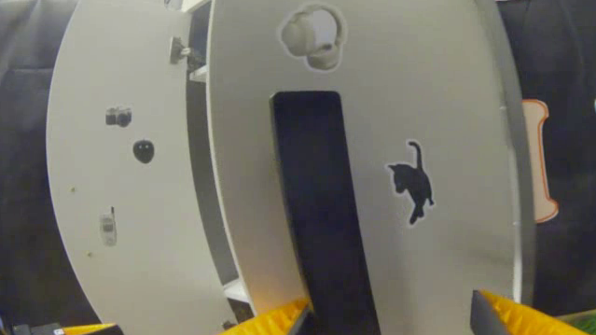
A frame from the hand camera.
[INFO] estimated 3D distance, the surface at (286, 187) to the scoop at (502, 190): Scoop not visible.
[INFO] the dark handle at (324, 224) depth from viewpoint: 5 in.
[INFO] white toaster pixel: Not visible.
